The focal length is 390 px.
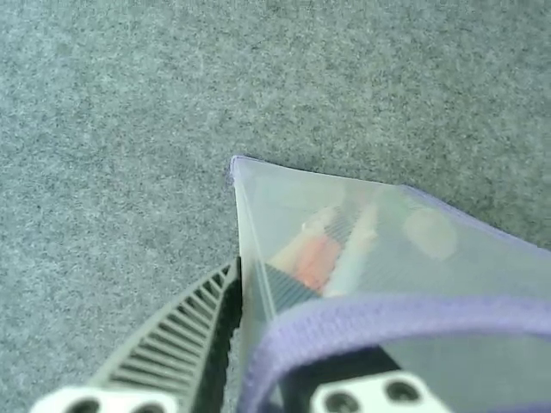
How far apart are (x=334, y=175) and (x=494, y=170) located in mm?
119

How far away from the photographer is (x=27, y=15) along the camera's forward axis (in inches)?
11.30

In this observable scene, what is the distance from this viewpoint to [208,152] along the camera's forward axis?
0.28 m

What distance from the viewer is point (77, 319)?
0.26 m

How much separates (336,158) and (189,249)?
0.401ft

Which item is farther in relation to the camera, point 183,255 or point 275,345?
point 183,255

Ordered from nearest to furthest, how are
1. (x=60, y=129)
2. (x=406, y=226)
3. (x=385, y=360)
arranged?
(x=385, y=360) → (x=406, y=226) → (x=60, y=129)

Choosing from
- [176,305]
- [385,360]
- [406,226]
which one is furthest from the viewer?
[406,226]

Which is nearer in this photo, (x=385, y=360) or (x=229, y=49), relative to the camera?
(x=385, y=360)

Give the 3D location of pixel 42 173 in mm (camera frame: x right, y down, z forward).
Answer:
(-162, -24, 273)

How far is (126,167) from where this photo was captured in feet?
0.90

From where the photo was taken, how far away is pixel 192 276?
0.876 feet

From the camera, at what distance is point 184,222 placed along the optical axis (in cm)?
27.2

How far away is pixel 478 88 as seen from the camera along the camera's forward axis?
0.29 metres

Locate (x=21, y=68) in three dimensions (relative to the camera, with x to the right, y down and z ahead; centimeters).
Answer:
(-18.4, -10.1, 28.2)

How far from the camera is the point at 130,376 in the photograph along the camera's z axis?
0.08 m

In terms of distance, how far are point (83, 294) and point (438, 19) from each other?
0.33 meters

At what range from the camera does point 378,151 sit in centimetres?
28.3

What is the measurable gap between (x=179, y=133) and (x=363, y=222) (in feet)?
0.47

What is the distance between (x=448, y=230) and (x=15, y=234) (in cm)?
29.3

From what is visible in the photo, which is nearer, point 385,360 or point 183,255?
point 385,360

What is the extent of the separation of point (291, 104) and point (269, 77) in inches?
1.01

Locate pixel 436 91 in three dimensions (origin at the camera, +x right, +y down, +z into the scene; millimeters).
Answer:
(121, -87, 291)
